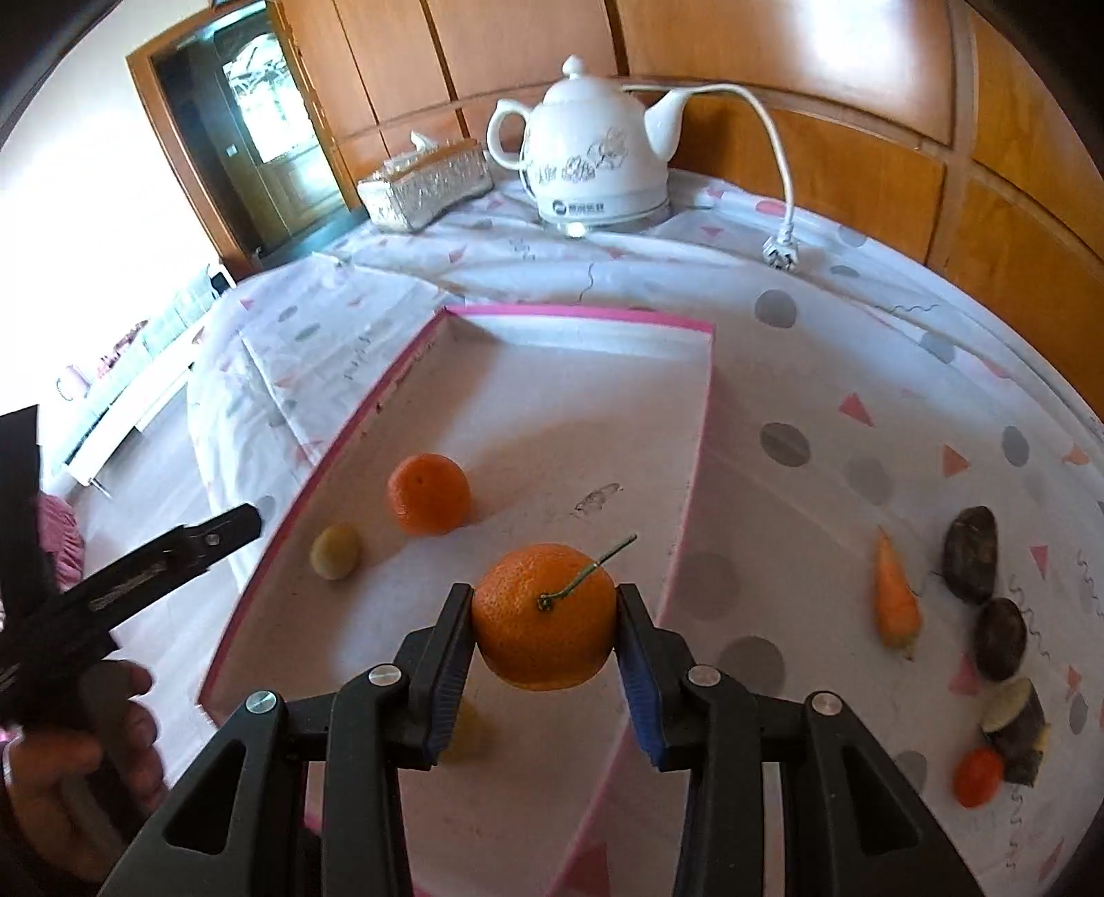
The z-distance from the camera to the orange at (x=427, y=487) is 18cm.
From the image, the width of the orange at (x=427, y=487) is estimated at 4cm.
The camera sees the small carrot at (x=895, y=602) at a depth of 13cm.
